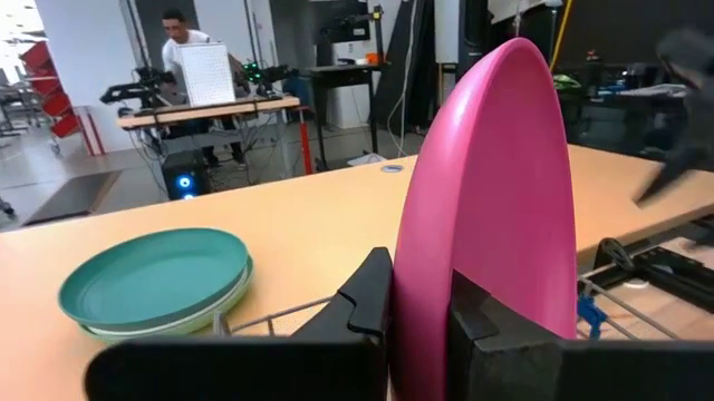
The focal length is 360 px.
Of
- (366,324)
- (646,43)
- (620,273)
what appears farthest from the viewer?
(646,43)

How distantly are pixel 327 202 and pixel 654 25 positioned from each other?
2559mm

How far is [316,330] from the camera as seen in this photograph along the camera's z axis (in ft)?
0.201

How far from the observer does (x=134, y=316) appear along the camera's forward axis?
48.6 centimetres

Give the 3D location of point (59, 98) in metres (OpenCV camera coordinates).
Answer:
(-3.870, -1.356, 4.600)

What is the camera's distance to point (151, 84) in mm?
2815

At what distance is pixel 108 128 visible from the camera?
4.844 metres

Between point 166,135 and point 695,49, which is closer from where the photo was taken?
point 695,49

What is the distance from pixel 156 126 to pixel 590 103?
2997 mm

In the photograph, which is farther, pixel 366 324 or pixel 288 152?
pixel 288 152

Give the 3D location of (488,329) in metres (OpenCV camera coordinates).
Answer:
(0.021, 0.021, 0.060)

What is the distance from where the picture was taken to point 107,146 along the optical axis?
4.911m

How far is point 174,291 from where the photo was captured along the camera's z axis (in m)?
0.538

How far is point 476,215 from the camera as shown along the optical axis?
150 millimetres

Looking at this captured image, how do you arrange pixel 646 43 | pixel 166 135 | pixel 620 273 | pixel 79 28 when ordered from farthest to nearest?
1. pixel 79 28
2. pixel 166 135
3. pixel 646 43
4. pixel 620 273

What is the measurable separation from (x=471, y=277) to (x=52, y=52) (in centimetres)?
590.4

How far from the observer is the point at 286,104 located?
279.6 centimetres

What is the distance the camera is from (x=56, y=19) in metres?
4.208

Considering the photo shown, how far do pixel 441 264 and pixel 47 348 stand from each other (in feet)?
2.079

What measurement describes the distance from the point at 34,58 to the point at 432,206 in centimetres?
610.4

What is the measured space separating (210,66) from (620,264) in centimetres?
293.4

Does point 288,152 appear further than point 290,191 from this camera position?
Yes

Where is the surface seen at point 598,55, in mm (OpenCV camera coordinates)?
(1696, -1060, 2544)
